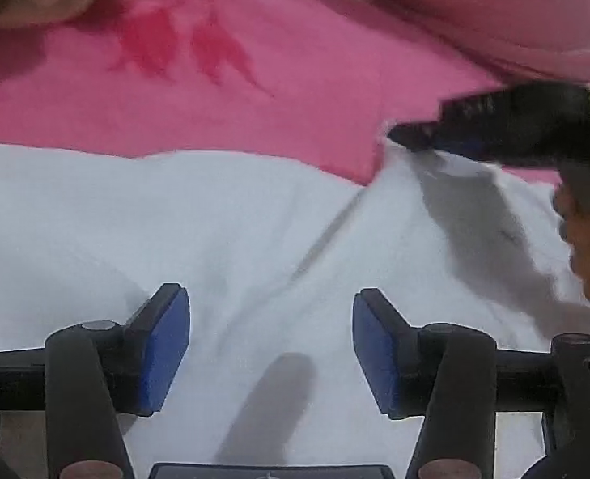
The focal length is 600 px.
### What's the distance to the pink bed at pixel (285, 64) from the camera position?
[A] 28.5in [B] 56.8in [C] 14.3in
[C] 14.3in

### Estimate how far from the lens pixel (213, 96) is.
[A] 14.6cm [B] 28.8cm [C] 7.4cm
[B] 28.8cm

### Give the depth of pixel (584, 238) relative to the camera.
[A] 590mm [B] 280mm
[B] 280mm

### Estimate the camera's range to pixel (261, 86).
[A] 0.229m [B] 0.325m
[B] 0.325m

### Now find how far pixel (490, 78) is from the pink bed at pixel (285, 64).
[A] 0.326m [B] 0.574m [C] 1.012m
[A] 0.326m

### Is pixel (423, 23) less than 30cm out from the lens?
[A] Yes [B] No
[B] No

